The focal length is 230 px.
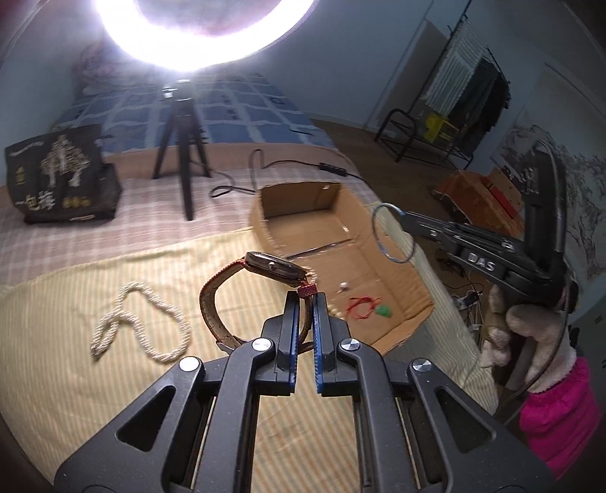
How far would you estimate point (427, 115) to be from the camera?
1.970 m

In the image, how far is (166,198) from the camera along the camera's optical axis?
1.074 feet

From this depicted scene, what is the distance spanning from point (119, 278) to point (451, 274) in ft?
4.114

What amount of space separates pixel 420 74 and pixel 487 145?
1.544 metres

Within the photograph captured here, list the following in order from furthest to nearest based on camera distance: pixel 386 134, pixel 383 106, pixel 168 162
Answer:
pixel 386 134, pixel 383 106, pixel 168 162

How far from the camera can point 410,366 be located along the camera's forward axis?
0.061 metres

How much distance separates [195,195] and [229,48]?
0.777 ft

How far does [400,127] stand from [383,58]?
630 mm

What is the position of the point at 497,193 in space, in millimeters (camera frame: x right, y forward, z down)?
(1510, 1325, -356)

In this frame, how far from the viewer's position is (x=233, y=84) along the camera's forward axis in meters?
0.873

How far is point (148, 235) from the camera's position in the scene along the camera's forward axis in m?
0.274

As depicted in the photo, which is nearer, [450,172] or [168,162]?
[168,162]

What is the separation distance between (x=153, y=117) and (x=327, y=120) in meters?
1.587

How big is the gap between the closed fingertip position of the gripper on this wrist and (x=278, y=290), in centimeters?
16.7

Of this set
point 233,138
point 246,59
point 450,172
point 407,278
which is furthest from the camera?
point 450,172

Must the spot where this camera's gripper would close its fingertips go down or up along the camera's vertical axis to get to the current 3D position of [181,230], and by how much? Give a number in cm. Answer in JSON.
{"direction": "up", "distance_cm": 4.7}

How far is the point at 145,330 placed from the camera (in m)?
0.200

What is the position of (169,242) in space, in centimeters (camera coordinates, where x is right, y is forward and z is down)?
(-18.3, 28.1, 0.4)

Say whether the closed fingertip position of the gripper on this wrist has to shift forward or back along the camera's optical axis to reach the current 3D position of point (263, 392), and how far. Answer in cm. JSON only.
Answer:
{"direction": "back", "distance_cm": 6.7}

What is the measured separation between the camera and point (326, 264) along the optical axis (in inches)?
13.45

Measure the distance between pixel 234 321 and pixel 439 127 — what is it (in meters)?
2.200

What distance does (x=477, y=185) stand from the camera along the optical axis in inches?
51.52

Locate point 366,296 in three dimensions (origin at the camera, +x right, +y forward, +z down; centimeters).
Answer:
(9.2, 32.5, 8.3)

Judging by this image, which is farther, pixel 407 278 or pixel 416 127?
pixel 416 127

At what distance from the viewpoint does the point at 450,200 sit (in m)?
1.429

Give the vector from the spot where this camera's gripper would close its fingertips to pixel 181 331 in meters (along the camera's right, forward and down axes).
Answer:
(-0.134, 0.087, 0.067)

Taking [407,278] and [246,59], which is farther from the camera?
[246,59]
